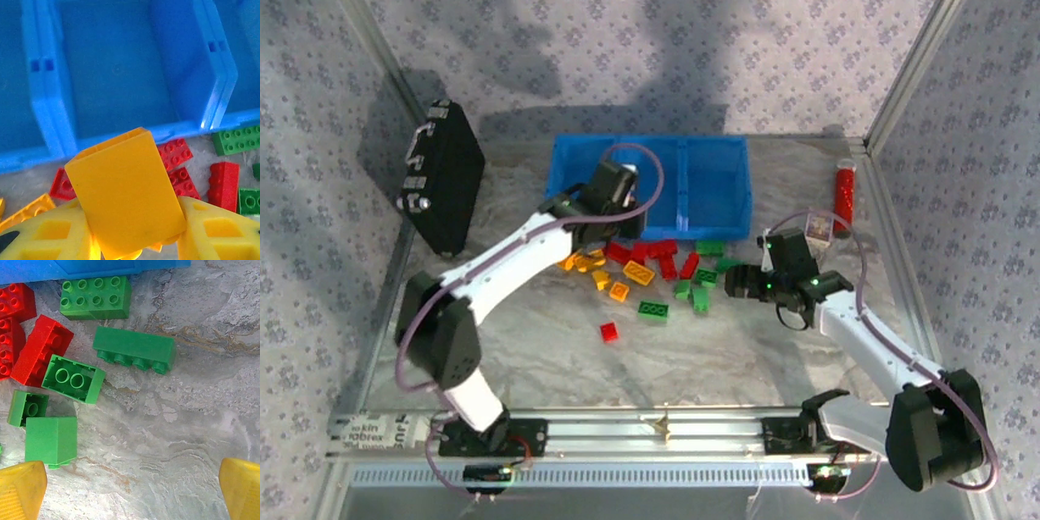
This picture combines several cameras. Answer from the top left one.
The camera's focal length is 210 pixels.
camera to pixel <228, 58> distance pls It's 18.8cm away.
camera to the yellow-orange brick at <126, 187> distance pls It's 7.2cm away.
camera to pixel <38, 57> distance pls It's 16.7cm away.
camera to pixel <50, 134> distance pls It's 18.2cm away.
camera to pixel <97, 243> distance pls It's 7.5cm away.
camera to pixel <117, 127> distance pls It's 27.4cm away.
